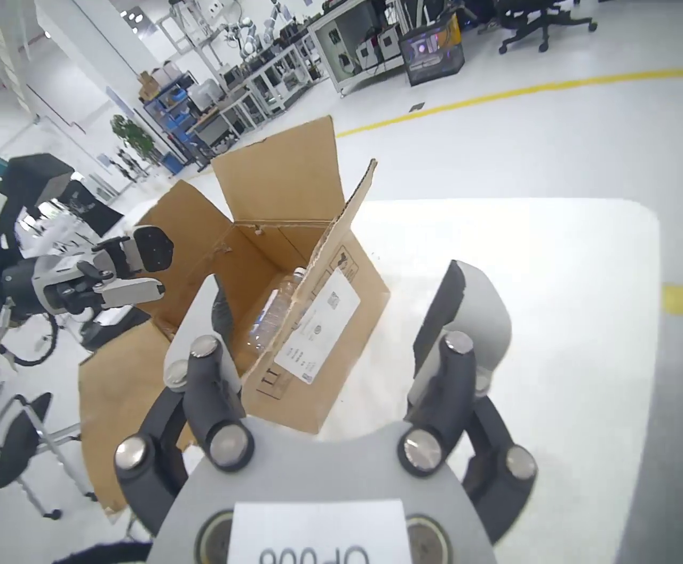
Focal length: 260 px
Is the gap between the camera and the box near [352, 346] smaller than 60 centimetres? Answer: Yes
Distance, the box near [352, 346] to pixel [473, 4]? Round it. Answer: Around 373 centimetres, point to point.
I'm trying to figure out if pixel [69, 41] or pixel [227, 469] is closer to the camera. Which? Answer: Should be pixel [227, 469].
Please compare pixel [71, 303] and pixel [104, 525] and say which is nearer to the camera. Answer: That would be pixel [71, 303].
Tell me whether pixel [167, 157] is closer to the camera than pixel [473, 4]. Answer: No
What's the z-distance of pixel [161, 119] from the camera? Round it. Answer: Close to 538 centimetres.
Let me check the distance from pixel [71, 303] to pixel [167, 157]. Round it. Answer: Roughly 726 centimetres.
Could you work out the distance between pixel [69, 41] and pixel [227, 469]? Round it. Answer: I get 794 centimetres.
